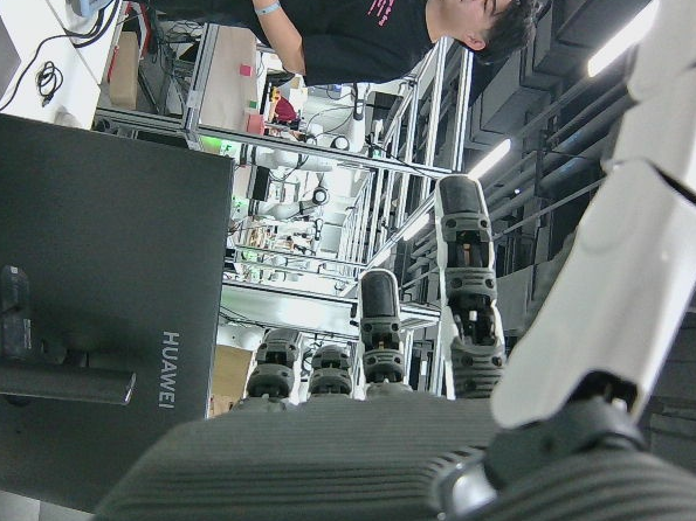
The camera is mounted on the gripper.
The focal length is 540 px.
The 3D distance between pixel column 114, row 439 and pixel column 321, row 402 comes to 71cm.
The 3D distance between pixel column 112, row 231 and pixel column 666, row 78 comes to 62cm.
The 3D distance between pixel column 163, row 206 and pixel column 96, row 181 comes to 8cm.
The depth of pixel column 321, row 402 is 10cm.
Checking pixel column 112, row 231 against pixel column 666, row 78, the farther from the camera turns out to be pixel column 112, row 231.
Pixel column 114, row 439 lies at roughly 70cm from the camera.
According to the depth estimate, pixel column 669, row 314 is 7cm from the camera.
